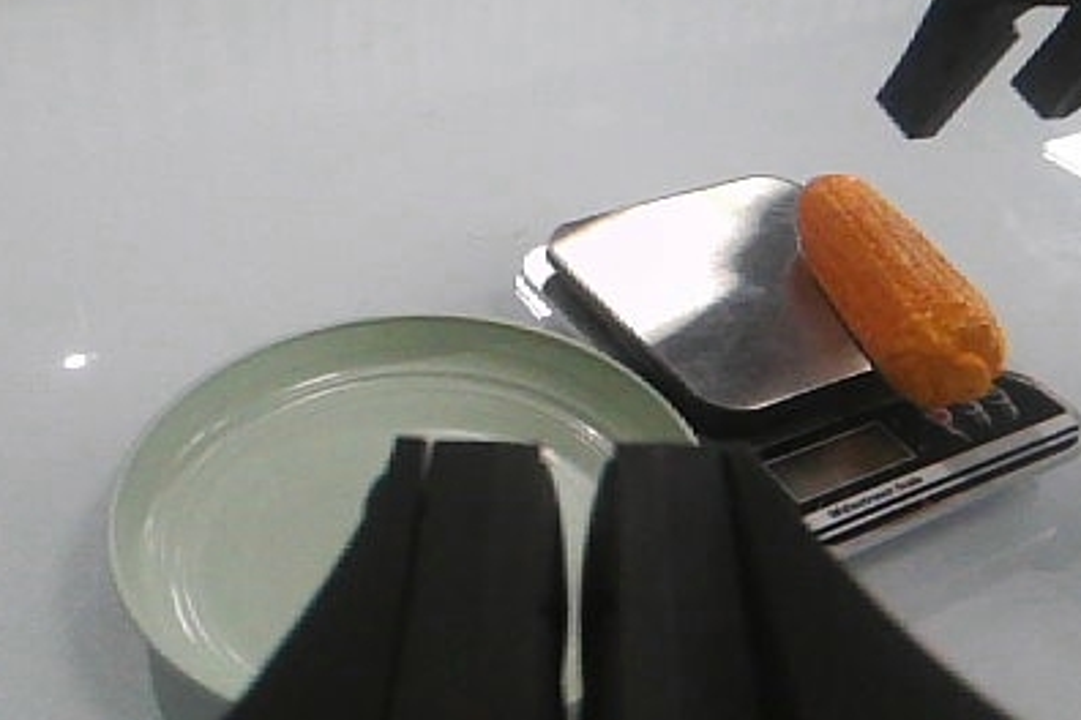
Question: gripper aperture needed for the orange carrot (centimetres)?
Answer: 4.5 cm.

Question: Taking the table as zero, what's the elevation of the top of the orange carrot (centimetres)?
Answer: 7.6 cm.

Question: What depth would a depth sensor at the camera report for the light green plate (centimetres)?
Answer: 45.5 cm.

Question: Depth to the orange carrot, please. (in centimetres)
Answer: 46.9 cm.

